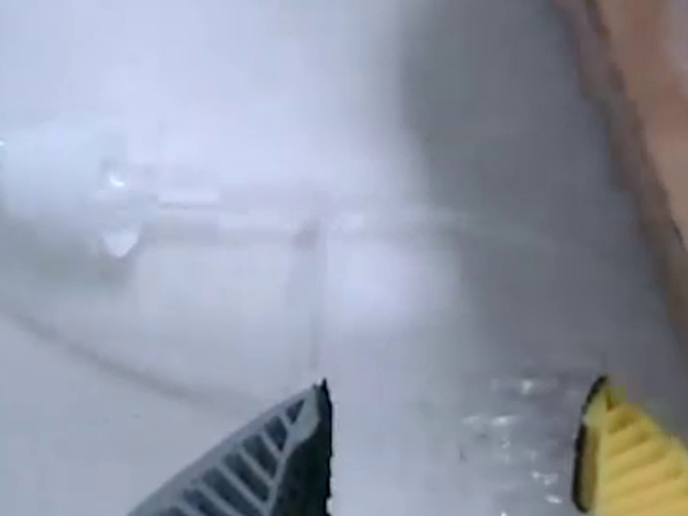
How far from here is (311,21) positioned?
0.16 metres

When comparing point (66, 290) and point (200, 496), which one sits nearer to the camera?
point (200, 496)

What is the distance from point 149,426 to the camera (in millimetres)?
172

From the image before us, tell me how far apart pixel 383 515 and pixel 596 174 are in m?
0.07

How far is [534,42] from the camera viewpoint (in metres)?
0.15

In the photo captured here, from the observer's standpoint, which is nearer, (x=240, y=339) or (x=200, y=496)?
(x=200, y=496)

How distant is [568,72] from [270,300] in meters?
0.07

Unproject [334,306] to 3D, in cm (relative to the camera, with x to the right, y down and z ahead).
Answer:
(-0.2, 0.9, 16.1)

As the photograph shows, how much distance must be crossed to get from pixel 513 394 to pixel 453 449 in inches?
0.61

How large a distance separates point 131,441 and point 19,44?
0.269 ft

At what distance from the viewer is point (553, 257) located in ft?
0.49

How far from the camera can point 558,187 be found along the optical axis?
14.9 cm

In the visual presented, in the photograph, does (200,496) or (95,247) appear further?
(95,247)

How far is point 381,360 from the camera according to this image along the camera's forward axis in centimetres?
15.9

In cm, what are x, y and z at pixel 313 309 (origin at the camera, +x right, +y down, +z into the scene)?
(-0.6, 1.0, 16.2)

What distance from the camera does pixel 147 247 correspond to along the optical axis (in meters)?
0.17

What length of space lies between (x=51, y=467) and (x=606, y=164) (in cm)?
12.5

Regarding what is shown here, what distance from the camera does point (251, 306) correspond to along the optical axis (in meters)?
0.17

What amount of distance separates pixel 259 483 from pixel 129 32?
99 millimetres

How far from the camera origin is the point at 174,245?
0.550 feet

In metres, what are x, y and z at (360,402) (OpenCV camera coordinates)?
(0.003, 0.027, 0.161)
